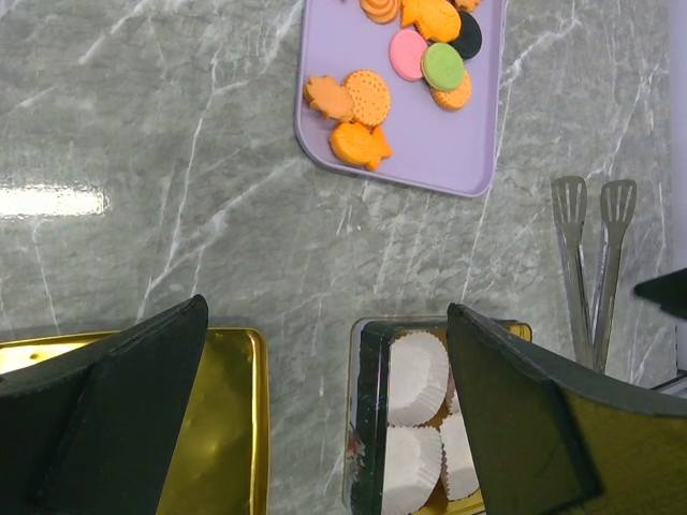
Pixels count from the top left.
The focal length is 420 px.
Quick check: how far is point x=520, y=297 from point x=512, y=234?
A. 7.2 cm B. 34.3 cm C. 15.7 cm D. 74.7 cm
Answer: A
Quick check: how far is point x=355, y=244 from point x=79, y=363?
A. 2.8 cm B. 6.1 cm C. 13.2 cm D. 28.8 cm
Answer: D
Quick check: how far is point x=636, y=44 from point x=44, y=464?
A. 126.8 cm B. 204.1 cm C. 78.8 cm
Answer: C
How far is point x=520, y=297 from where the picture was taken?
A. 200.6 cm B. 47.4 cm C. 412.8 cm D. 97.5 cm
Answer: B
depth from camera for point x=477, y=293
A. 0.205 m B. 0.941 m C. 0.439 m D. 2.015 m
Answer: C
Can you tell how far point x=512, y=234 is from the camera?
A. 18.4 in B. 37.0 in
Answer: A
